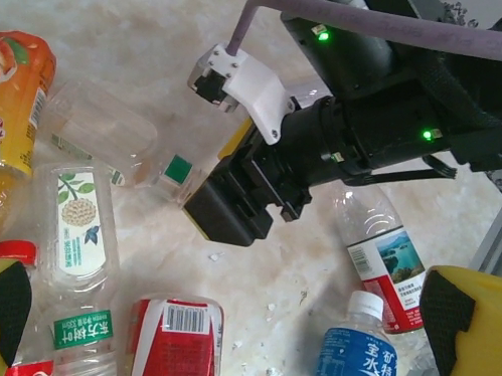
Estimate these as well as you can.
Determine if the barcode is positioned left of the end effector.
Yes.
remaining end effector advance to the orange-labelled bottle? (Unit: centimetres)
About 22.5 cm.
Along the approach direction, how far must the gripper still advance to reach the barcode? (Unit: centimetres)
About 12.5 cm.
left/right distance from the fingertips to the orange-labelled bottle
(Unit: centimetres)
17.3 cm to the left.
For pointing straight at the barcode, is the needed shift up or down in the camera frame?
Down.
